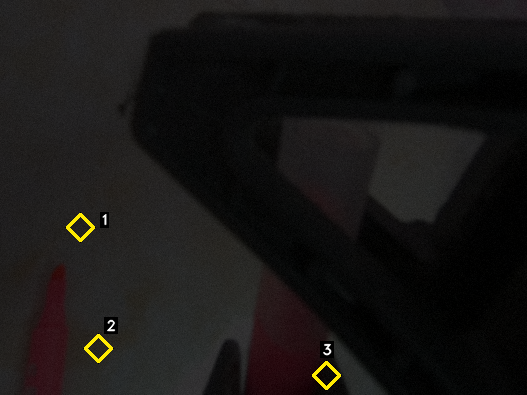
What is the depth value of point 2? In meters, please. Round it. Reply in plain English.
0.21 m or so.
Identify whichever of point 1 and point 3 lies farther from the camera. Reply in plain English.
point 1
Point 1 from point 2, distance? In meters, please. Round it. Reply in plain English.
Roughly 0.06 m.
